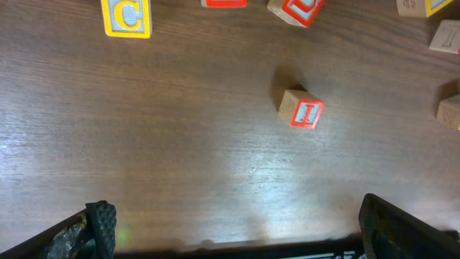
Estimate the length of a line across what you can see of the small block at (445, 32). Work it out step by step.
True size ~ 3.2 cm
Endpoints: (443, 51), (448, 20)
Apparent size = sqrt((448 - 443)**2 + (51 - 20)**2) = 31 px
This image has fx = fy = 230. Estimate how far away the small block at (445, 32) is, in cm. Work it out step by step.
Distance = focal length * true size / apparent size = 230 * 3.2 / 31 = 23.7 cm
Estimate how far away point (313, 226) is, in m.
0.383
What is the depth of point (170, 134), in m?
0.243
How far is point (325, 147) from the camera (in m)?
0.302
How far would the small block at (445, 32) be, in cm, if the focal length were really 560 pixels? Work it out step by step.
Distance = focal length * true size / apparent size = 560 * 3.2 / 31 = 57.8 cm
